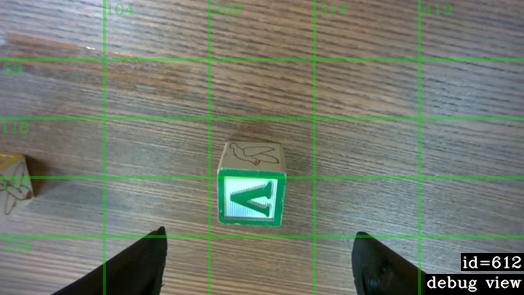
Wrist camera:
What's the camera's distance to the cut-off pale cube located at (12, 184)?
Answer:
14.0 centimetres
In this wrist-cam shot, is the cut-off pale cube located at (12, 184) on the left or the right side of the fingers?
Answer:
left
